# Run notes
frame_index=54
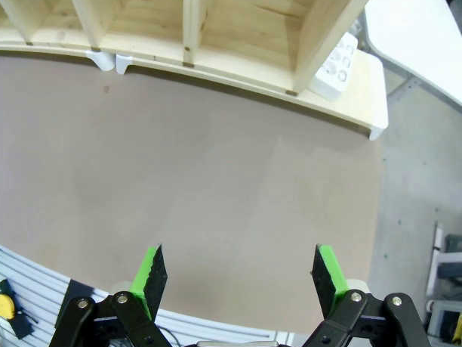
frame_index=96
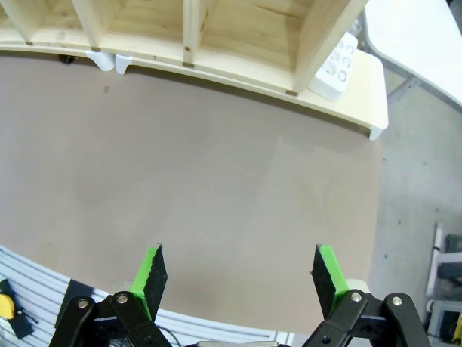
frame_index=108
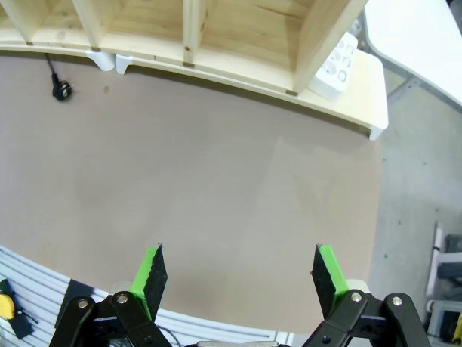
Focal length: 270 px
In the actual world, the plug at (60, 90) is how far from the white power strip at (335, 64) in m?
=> 0.539 metres
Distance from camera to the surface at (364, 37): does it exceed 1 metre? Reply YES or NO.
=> NO
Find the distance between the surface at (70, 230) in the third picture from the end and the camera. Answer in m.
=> 0.414 metres
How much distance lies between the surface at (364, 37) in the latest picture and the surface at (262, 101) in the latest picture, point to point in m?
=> 0.446 metres
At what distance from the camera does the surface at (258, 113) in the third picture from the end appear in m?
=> 0.519 metres
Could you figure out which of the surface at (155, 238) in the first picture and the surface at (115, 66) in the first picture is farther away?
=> the surface at (115, 66) in the first picture
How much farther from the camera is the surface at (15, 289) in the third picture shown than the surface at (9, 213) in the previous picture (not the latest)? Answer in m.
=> 0.078 metres
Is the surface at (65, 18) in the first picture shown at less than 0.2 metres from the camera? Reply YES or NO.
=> NO
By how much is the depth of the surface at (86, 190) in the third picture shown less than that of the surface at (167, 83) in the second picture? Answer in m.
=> 0.072 metres
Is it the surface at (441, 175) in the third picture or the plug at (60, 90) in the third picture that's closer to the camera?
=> the plug at (60, 90) in the third picture
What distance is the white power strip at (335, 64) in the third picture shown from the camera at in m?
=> 0.469 metres
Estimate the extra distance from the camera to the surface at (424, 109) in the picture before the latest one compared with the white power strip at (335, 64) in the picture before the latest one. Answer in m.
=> 1.297 metres
